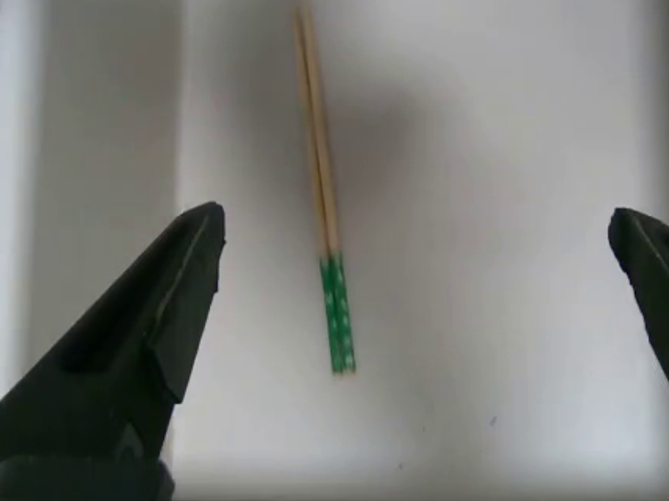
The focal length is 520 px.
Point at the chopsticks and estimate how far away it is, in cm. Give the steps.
Location: (323, 210)
Edges: (301, 4), (344, 373)
Apparent size = sqrt((344 - 301)^2 + (373 - 4)^2) = 371 px
Actual size ≈ 24.4 cm
Depth = focal length * actual size / apparent size = 520 * 24.4 / 371 = 34.2 cm
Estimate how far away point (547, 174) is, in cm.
33.5
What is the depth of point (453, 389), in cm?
34.0
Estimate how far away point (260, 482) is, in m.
0.330
